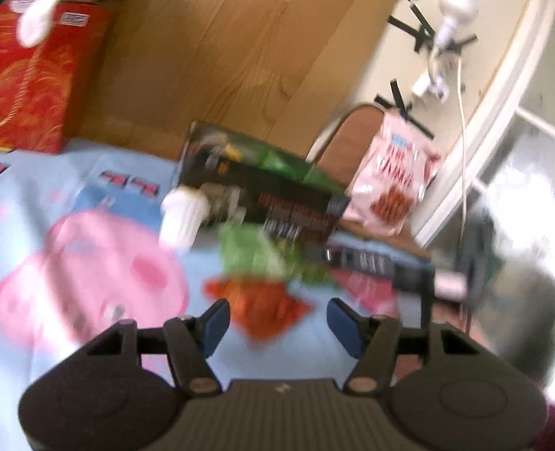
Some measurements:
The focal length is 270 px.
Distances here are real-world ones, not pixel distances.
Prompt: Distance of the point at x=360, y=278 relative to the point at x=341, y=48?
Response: Best guess: 368 mm.

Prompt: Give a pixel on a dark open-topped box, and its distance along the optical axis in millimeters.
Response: x=276, y=206, 289 mm

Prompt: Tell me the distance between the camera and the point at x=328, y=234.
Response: Its depth is about 340 mm.

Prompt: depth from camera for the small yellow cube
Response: I don't see the small yellow cube anywhere in the frame.

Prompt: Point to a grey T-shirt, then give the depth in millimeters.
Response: I'd need a view that shows the grey T-shirt, and this one doesn't.

